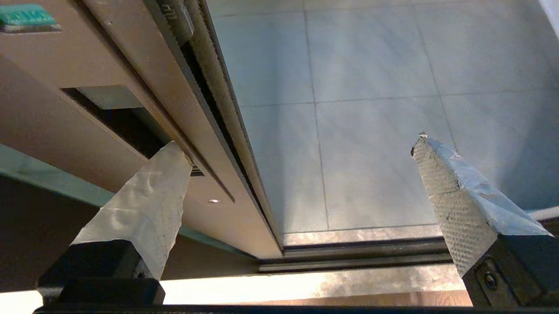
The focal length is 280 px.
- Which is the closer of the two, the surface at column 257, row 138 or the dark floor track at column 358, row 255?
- the dark floor track at column 358, row 255
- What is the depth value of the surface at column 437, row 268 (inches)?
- around 39.9 in
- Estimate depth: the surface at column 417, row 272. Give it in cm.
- around 101.5 cm
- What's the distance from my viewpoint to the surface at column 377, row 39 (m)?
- around 1.436 m
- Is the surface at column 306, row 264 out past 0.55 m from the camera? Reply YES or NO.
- YES
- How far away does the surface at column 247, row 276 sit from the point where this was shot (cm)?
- around 105.1 cm
